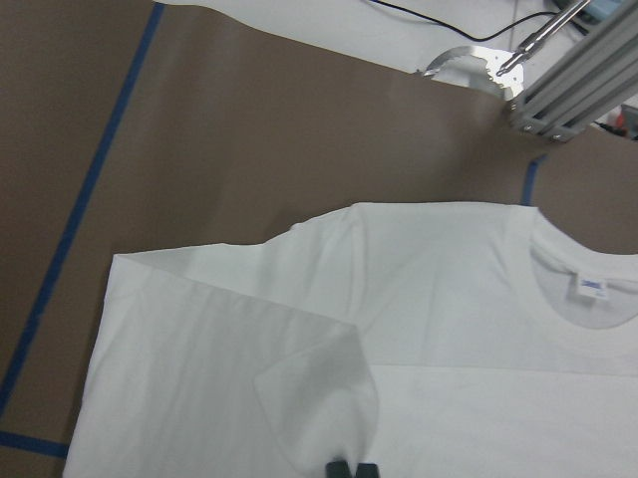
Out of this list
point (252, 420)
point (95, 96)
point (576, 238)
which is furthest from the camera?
point (576, 238)

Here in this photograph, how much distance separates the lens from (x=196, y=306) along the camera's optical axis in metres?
0.384

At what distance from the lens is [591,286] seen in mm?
446

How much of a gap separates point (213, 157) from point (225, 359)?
7.03 inches

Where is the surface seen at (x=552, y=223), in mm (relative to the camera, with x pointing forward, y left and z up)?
(457, -230, 18)

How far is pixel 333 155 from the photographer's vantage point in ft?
1.436

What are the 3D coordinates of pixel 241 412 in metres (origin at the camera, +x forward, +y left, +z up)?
(0.359, 0.060, -0.133)

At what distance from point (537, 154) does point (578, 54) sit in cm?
11.6

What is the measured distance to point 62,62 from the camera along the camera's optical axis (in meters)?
0.418

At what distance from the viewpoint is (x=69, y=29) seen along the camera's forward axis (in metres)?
0.426

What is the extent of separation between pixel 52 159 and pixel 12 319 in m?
0.136

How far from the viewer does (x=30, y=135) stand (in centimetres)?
39.9

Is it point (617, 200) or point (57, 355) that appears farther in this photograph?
point (617, 200)

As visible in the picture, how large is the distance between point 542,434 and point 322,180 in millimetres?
300

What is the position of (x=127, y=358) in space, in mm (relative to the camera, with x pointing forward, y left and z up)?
(362, 150, -92)

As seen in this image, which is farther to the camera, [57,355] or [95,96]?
[95,96]

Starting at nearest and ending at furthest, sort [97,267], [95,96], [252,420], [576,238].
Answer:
[252,420] → [97,267] → [95,96] → [576,238]

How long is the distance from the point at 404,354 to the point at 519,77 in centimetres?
40.3

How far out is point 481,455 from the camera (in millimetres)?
396

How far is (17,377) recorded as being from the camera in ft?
1.169

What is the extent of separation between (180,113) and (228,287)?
0.167 metres

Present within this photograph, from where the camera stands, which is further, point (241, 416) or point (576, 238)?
point (576, 238)

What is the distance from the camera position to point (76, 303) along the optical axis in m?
0.375
